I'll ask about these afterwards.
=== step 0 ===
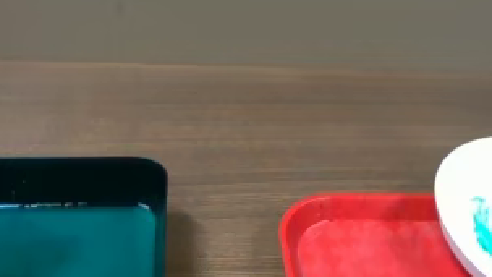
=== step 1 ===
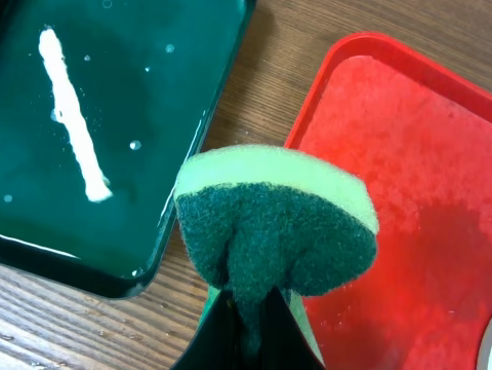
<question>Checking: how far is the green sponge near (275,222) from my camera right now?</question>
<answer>78 millimetres.</answer>
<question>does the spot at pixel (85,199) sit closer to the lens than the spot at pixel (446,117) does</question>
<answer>Yes.</answer>
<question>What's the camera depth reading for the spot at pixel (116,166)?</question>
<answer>251 millimetres.</answer>
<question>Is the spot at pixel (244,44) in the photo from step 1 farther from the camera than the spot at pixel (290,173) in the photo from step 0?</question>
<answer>No.</answer>
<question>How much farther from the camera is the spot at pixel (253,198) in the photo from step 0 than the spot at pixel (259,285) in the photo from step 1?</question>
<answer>318 millimetres.</answer>
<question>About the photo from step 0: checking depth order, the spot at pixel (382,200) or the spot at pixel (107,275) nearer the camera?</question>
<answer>The spot at pixel (107,275).</answer>
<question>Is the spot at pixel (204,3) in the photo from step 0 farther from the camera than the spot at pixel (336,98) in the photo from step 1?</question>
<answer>Yes.</answer>
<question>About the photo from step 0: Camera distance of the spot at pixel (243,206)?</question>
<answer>392 millimetres.</answer>
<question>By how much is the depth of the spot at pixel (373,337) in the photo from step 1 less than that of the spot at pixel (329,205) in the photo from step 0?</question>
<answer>124 millimetres.</answer>
